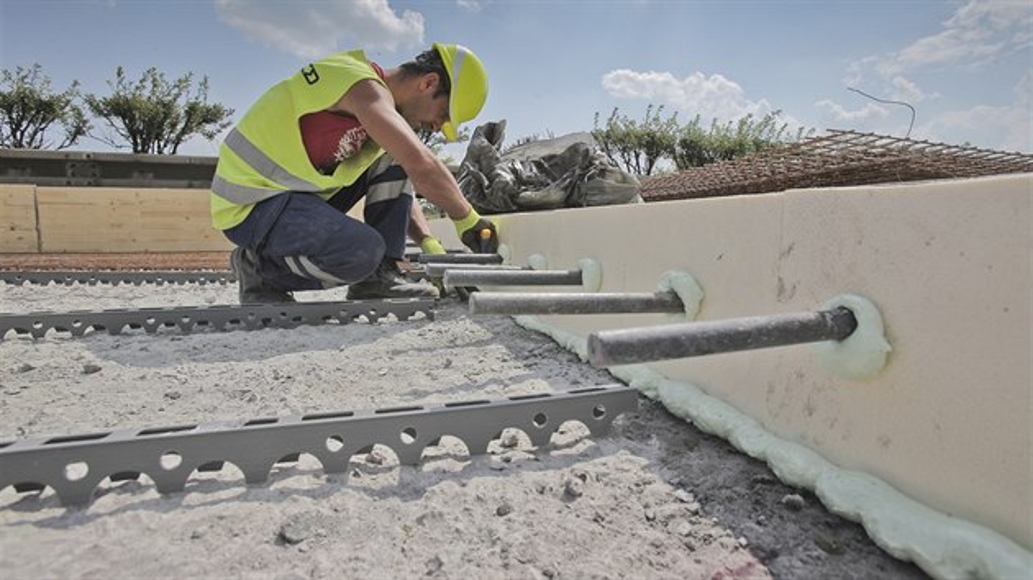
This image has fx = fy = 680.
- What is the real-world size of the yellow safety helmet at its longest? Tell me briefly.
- around 0.27 m
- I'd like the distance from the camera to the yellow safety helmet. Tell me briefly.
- 1.95 m from the camera.
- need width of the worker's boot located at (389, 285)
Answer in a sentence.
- I'd put it at 0.13 m.
